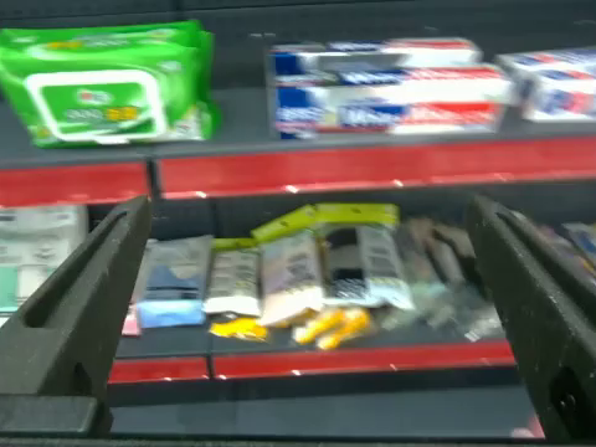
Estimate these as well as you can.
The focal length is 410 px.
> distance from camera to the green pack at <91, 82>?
35.5 cm
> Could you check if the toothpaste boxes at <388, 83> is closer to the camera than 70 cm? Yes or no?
Yes
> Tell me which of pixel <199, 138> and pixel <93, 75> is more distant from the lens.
Pixel <199, 138>
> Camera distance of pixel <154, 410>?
97.9 cm
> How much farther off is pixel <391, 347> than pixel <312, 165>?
28.2 cm
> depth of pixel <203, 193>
40.7 cm
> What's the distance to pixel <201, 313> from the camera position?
71.5 cm
